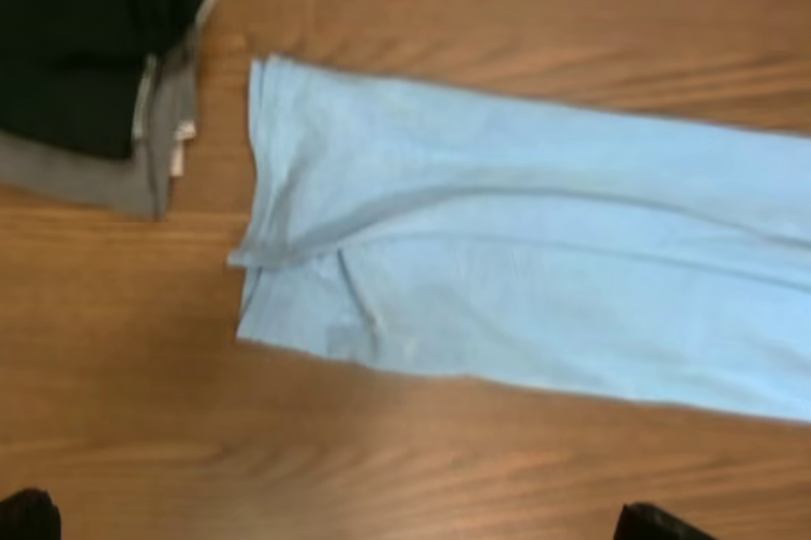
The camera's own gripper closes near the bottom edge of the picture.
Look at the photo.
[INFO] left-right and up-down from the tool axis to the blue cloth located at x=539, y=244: Right 14 cm; down 6 cm.
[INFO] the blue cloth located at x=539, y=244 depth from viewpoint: 40 cm.
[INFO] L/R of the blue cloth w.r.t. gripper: Right.
